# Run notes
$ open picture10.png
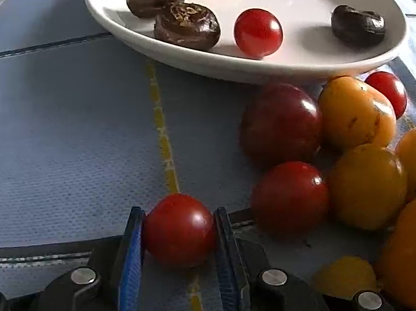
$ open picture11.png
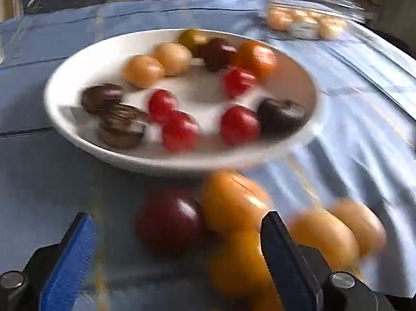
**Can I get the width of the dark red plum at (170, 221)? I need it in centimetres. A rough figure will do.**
4cm

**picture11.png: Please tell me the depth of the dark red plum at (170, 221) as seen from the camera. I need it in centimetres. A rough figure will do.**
17cm

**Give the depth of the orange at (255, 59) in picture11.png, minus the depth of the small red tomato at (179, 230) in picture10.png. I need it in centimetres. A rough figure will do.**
20cm

